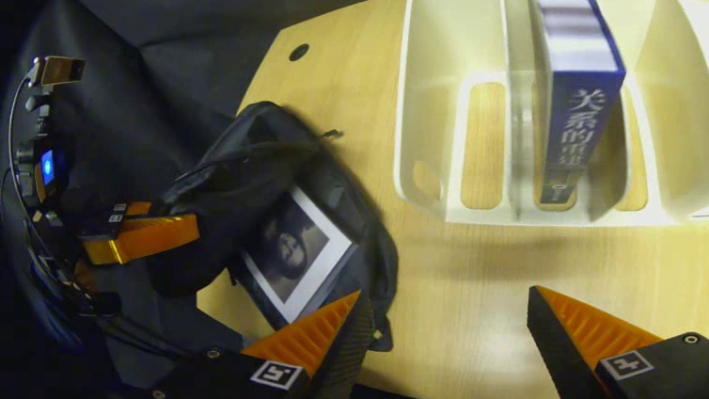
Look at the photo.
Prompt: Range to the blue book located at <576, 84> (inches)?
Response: 3.4 inches

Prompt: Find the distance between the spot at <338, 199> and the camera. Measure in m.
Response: 0.397 meters

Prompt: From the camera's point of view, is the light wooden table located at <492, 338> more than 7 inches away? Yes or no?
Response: Yes

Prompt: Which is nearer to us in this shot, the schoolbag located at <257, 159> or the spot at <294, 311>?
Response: The schoolbag located at <257, 159>

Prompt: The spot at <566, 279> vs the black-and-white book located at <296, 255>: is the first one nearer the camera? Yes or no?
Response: Yes

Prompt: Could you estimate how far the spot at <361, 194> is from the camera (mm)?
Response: 391 millimeters

